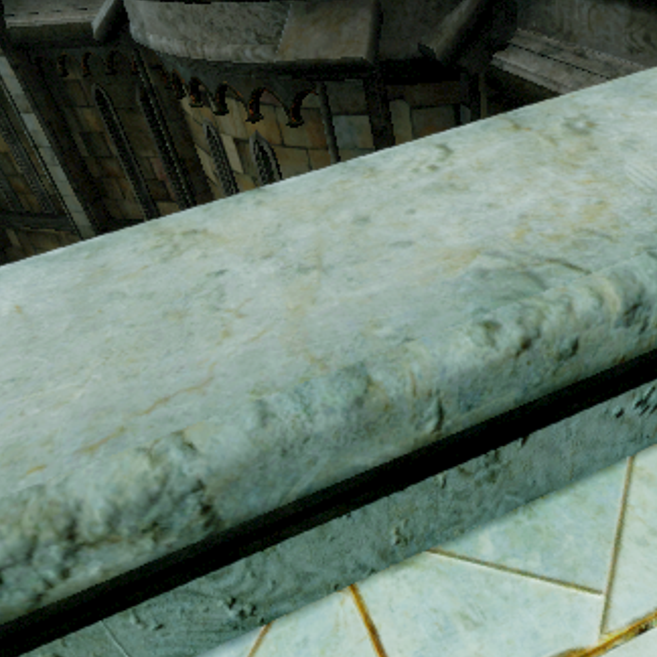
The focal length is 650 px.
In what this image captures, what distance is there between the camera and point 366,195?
55.8 inches

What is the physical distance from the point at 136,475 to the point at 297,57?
5324mm

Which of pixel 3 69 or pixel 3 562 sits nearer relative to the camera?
pixel 3 562

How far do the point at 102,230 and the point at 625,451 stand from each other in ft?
43.6

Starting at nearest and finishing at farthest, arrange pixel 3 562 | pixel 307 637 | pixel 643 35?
pixel 3 562 → pixel 307 637 → pixel 643 35

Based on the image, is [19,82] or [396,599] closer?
[396,599]

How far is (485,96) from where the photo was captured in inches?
223

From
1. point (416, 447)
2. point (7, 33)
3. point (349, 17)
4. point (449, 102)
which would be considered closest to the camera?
point (416, 447)

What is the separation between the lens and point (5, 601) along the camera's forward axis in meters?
0.90

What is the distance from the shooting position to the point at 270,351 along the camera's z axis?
1.03m

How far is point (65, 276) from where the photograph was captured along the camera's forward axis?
4.55 ft

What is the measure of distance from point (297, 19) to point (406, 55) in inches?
38.4

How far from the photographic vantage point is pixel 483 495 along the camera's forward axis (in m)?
1.30

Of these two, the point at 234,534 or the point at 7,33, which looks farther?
the point at 7,33

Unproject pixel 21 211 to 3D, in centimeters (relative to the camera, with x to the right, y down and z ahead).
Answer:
(-640, -240, 1489)

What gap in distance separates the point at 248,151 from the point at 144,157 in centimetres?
524

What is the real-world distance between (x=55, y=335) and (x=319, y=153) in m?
6.03

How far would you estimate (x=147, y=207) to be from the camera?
13.1 m

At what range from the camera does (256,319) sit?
1.11 m

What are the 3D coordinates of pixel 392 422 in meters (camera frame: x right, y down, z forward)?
(0.10, 0.14, 0.96)

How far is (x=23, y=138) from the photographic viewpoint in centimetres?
1344

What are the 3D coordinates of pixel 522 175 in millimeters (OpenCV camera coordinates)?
(412, -319, 1350)

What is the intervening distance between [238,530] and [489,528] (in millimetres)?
567
